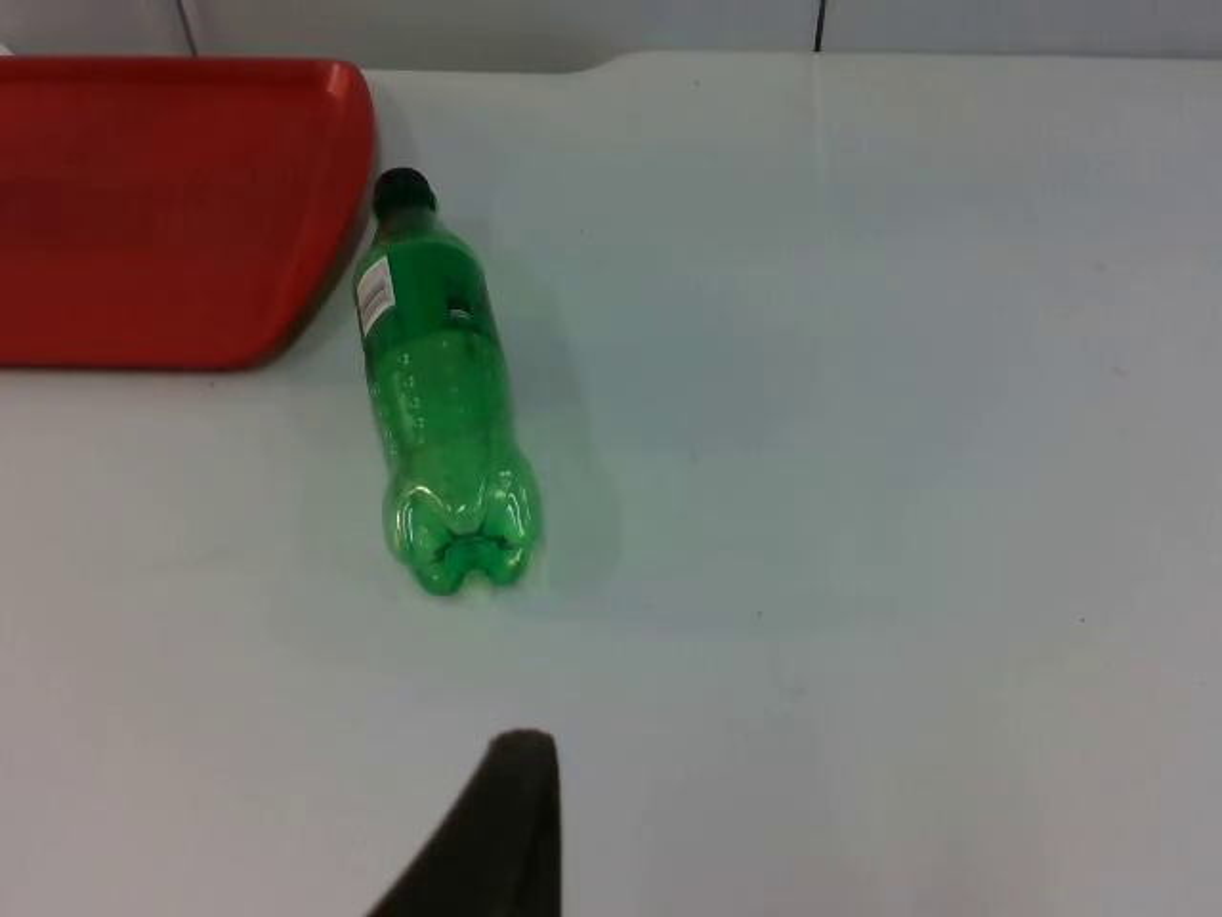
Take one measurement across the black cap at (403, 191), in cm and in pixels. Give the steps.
Real size ~ 2.8 cm
Opposite edges: (373, 196), (429, 187)
Size in the image = sqrt((429 - 373)**2 + (196 - 187)**2) = 57 px
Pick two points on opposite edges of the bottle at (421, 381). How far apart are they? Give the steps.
Real size ~ 5.9 cm
Opposite edges: (368, 388), (505, 370)
Size in the image = sqrt((505 - 368)**2 + (388 - 370)**2) = 138 px
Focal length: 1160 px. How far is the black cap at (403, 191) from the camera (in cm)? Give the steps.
Distance = focal length * real size / size in the image = 1160 * 2.8 / 57 = 57.0 cm
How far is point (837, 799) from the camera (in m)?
0.42
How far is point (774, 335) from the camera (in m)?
0.57
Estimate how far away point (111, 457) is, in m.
0.53
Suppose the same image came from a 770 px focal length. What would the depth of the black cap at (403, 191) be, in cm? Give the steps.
Distance = focal length * real size / size in the image = 770 * 2.8 / 57 = 37.8 cm
